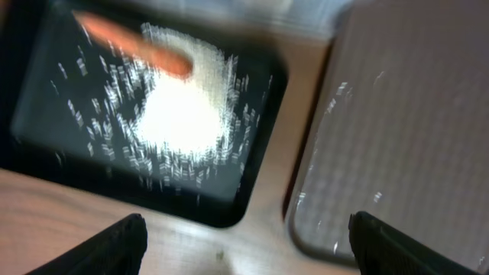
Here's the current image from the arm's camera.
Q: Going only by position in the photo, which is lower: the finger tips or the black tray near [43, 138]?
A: the finger tips
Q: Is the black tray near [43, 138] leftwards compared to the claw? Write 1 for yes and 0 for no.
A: 1
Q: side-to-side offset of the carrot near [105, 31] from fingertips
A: left 14.2 centimeters
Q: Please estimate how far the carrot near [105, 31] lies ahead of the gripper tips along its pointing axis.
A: approximately 20.1 centimeters
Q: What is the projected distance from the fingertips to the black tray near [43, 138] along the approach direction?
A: approximately 16.6 centimeters
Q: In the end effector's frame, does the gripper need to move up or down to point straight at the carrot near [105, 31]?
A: up
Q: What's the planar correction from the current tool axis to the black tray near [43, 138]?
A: left 21.9 centimeters / down 4.5 centimeters
